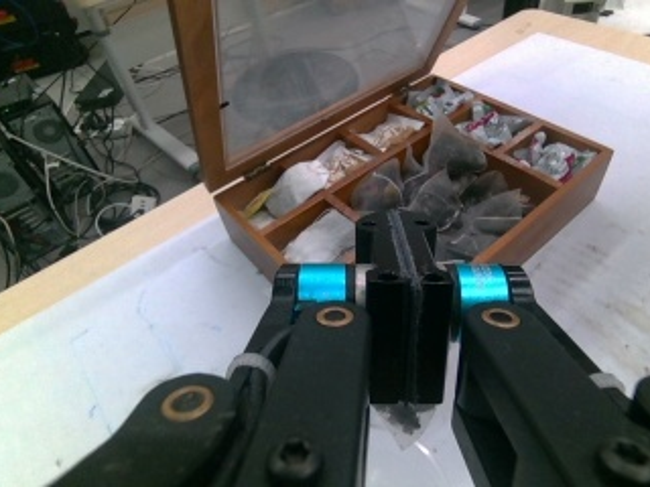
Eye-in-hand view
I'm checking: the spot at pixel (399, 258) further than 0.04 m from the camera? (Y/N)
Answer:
Y.
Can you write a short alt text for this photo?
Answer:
A black robotic gripper in front of an open wooden box with compartments on a white-covered table.
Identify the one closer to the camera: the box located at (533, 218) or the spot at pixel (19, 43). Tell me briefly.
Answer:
The box located at (533, 218), by the look of it.
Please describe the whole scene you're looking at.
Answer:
Your black gripper with bright blue parts is in the foreground, its jaws closed together with a small see-through packet hanging below them. Beyond it, a divided wooden box stands open on a white-covered table, holding dark mesh bags, pale packets and shiny wrapped items. Cables and electronic equipment are on the floor to the left.
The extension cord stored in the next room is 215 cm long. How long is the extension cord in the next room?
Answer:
215 cm
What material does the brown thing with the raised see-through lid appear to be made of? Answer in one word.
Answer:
Wood
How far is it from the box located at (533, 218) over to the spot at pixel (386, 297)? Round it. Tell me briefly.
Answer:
It comes to 0.25 m.
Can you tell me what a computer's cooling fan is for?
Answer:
It moves air through the computer to carry heat away from parts such as the processor.
